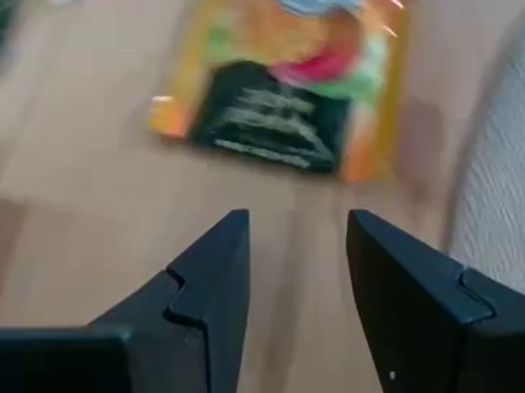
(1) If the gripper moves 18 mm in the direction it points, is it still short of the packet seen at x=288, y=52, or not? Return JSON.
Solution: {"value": true}
